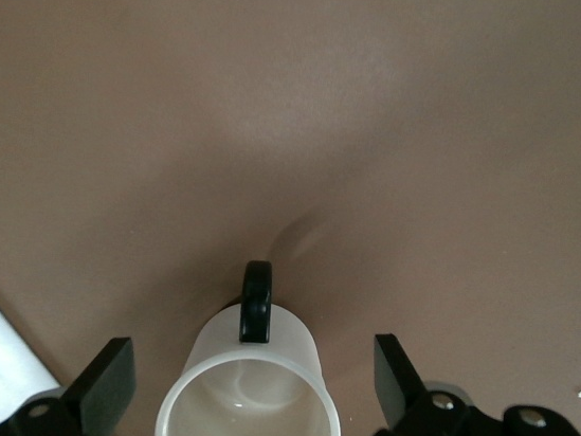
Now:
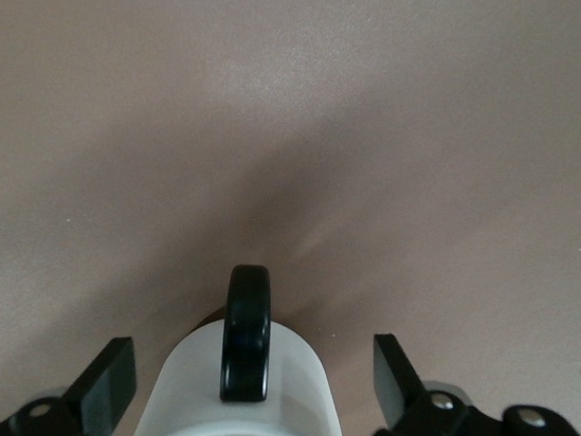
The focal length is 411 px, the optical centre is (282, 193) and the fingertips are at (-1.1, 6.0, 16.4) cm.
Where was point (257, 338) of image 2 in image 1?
[262, 305]
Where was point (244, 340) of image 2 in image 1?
[254, 306]
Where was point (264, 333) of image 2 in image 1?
[266, 302]
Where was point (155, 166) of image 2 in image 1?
[192, 194]
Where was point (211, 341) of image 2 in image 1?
[232, 315]
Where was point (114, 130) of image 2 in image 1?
[164, 169]
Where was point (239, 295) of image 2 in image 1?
[251, 279]
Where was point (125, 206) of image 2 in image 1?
[171, 223]
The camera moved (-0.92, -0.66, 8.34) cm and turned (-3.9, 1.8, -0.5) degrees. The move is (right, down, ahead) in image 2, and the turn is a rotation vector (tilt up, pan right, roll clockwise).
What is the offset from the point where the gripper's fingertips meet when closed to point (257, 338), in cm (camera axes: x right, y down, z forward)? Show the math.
Match in image 1: (262, 305)
Lens distortion: small
Without the rotation = (262, 305) rotated by (3.9, -1.8, 0.5) degrees = (249, 275)
Parallax in y = 275 - 338 = -63 px
Pixels from centre = 275 - 193 = 82 px
Depth = (focal length * move down - pixels from centre * move ahead) / parallax = (411 * (-0.66) - 82 * 8.34) / (-63) = (-271.26 - 683.88) / (-63) = -955.14 / (-63) = 15.2 cm
Right of the camera = (x - centre x) * depth / focal length = (257 - 282) * 15.2 / 411 = -0.9 cm
Down from the camera = (y - centre y) * depth / focal length = (338 - 193) * 15.2 / 411 = 5.4 cm
Offset = (right, down, depth) - fingertips = (-0.9, 5.4, 15.2) - (-1.1, 6.0, 16.4) = (0.2, -0.6, -1.2) cm
Between the fingers? yes
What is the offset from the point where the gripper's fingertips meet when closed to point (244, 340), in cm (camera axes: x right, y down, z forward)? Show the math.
Match in image 1: (254, 306)
Lens distortion: small
Without the rotation = (254, 306) rotated by (3.9, -1.8, 0.5) degrees = (241, 276)
Parallax in y = 276 - 340 = -64 px
Pixels from centre = 276 - 193 = 83 px
Depth = (focal length * move down - pixels from centre * move ahead) / parallax = (411 * (-0.66) - 83 * 8.34) / (-64) = (-271.26 - 692.22) / (-64) = -963.48 / (-64) = 15.1 cm
Right of the camera = (x - centre x) * depth / focal length = (244 - 282) * 15.1 / 411 = -1.4 cm
Down from the camera = (y - centre y) * depth / focal length = (340 - 193) * 15.1 / 411 = 5.4 cm
Offset = (right, down, depth) - fingertips = (-1.4, 5.4, 15.1) - (-1.1, 6.0, 16.4) = (-0.3, -0.6, -1.3) cm
Between the fingers? yes
